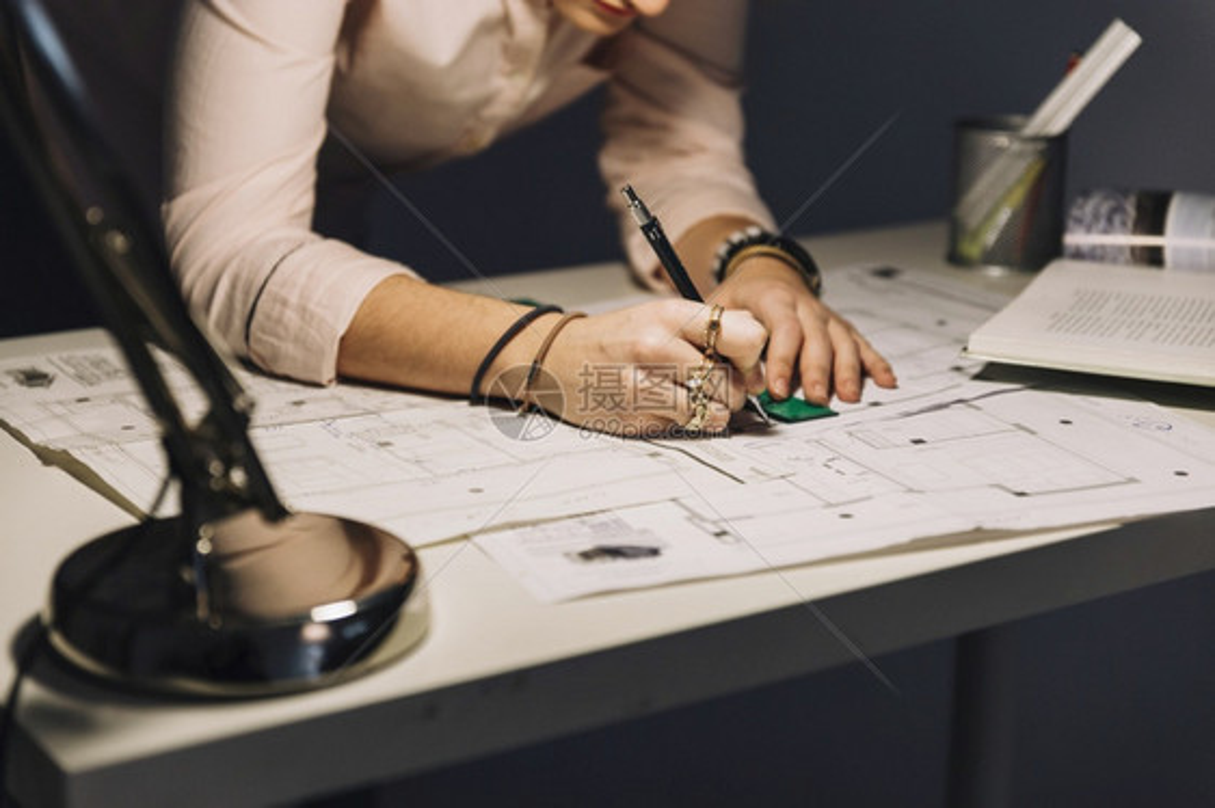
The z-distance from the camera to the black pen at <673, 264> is 122.3 centimetres.
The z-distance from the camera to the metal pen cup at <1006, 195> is 151.7 centimetres.
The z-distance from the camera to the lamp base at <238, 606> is 93.2 centimetres.
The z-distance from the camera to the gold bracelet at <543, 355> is 122.2 centimetres.
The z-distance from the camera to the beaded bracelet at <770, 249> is 140.9 centimetres.
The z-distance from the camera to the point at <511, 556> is 102.9 centimetres.
